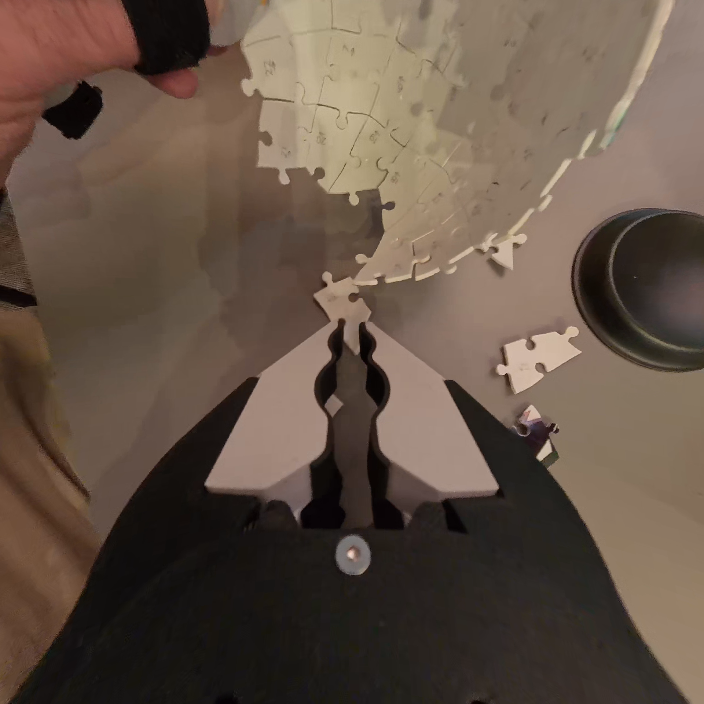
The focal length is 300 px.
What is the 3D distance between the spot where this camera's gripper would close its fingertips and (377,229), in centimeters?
6.1

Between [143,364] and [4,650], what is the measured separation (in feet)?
0.470

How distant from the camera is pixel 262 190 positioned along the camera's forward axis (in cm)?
17.8

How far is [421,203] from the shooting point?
15.0 cm

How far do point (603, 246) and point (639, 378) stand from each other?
0.071 m

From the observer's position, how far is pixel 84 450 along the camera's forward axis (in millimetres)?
155

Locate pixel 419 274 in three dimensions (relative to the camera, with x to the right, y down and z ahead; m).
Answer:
(0.030, -0.034, 0.130)

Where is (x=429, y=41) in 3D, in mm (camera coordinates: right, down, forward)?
(33, -131, 125)

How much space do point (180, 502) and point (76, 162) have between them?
0.237 meters

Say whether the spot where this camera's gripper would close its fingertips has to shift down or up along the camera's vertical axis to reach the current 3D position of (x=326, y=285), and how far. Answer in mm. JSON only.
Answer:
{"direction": "up", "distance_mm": 23}

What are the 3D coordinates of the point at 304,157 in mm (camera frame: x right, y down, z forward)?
(-24, -99, 150)

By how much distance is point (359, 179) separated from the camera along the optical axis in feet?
0.522

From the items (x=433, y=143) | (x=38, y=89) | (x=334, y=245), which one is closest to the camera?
(x=38, y=89)

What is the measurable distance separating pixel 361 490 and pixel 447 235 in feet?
0.426

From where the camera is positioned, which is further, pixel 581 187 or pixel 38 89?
pixel 581 187

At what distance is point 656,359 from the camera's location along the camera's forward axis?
148 millimetres

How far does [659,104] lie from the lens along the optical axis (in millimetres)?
178

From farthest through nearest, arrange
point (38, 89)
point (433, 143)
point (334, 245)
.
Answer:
point (334, 245) > point (433, 143) > point (38, 89)

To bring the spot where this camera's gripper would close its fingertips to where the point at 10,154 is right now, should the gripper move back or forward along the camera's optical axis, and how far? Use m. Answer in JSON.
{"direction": "back", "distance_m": 0.059}

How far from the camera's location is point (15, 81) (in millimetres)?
75

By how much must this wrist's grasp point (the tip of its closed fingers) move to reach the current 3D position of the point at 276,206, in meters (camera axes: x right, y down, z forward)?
(-0.046, -0.072, 0.023)

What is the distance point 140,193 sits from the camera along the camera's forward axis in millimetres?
180

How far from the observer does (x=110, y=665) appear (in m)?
0.038

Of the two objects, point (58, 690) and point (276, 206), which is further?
point (276, 206)

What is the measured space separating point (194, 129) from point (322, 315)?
14.7 cm

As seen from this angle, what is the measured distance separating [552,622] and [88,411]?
0.206m

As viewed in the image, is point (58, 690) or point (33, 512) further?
point (33, 512)
